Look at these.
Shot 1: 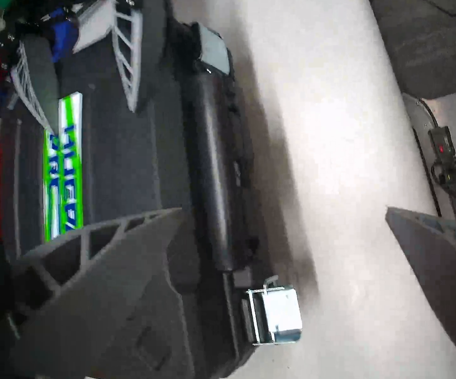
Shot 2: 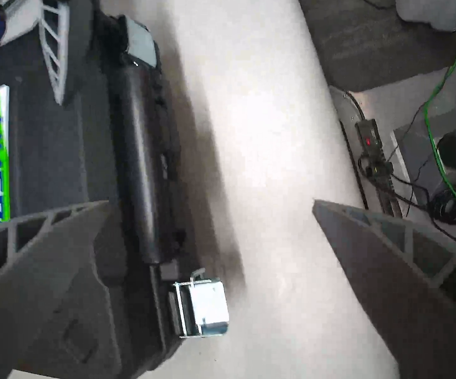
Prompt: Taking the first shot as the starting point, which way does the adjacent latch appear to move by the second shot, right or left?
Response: Left

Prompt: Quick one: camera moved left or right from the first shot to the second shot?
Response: Right

